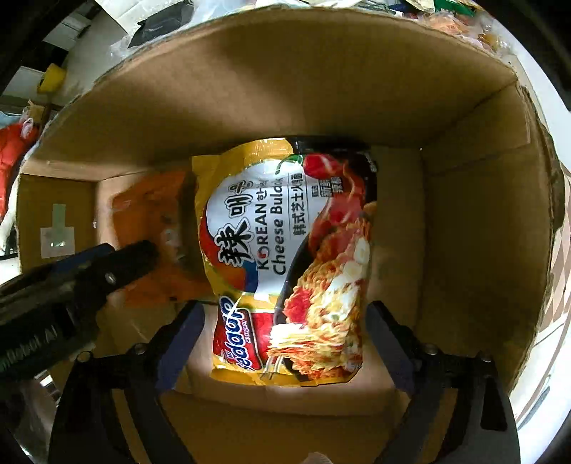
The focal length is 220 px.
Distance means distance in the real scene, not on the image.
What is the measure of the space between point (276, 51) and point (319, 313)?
4.53 inches

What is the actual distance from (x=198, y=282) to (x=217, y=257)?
3.8cm

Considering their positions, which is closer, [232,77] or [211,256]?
[232,77]

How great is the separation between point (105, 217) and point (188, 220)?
118mm

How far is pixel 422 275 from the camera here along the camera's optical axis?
13.7 centimetres

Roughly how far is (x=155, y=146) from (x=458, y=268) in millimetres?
199

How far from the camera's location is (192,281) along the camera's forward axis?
13.6cm

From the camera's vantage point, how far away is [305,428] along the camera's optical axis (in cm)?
14.6

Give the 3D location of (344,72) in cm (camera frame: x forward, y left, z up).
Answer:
(6.0, -2.2, 6.0)

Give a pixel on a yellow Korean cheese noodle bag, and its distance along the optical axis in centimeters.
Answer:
[286,260], 10.7 centimeters

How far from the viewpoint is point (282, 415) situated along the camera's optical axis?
163mm

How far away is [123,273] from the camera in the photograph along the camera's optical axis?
0.081m

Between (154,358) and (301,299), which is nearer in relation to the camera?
(154,358)

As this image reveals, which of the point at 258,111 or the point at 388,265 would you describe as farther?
the point at 388,265

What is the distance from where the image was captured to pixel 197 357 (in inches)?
6.64

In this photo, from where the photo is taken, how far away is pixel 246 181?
116 millimetres

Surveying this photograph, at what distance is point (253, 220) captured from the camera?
4.35 inches

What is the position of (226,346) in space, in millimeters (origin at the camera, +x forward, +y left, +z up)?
(124, 36, -65)
